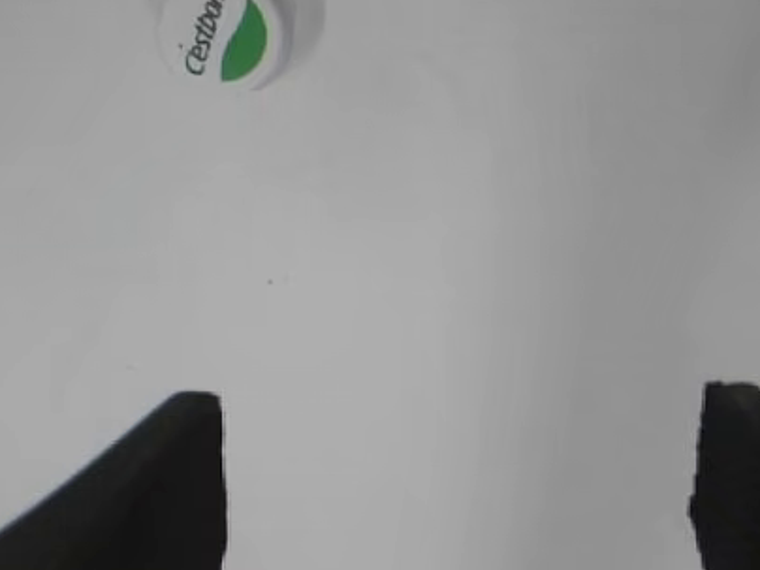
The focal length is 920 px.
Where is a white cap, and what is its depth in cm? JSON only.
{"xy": [222, 29], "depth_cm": 22.4}
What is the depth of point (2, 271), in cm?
24.9
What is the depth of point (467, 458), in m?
0.27
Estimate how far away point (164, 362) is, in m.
0.26
